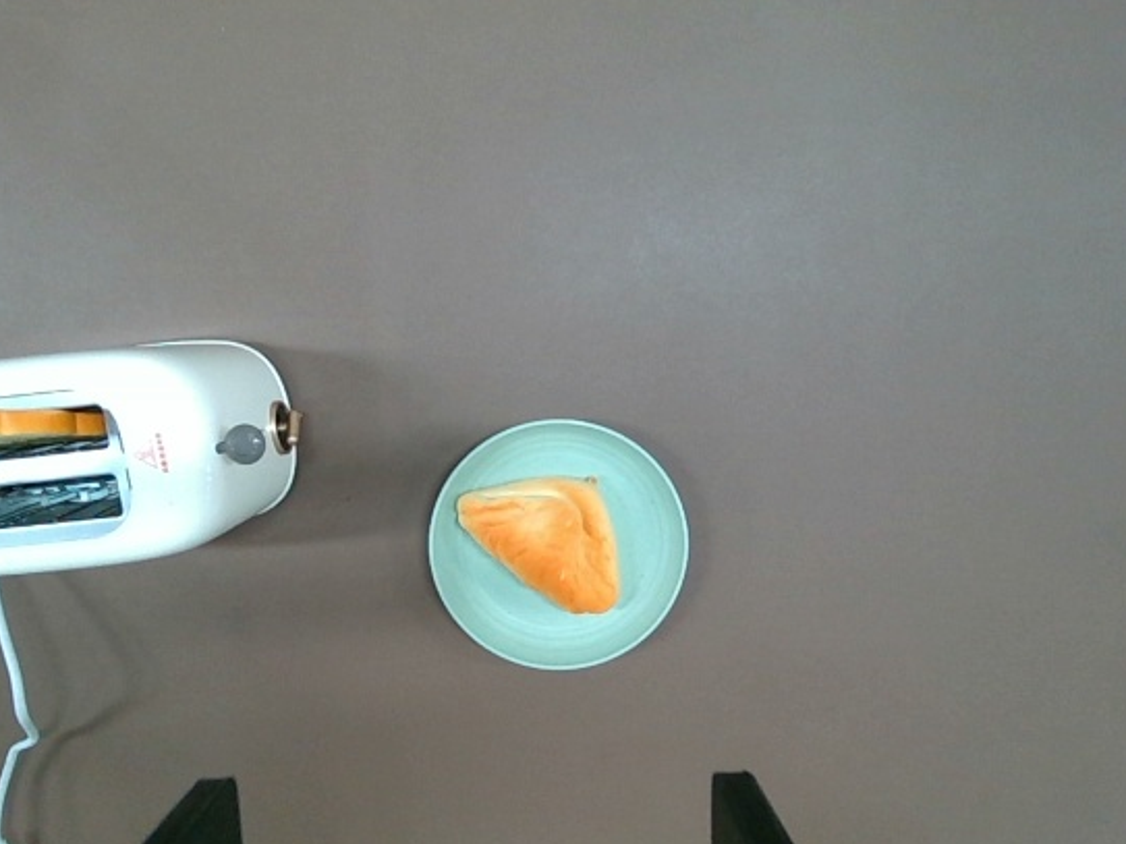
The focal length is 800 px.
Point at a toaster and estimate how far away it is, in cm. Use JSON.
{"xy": [189, 459], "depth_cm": 47.1}
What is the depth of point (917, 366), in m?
0.609
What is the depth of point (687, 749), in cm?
67.4
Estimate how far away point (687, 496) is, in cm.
63.2
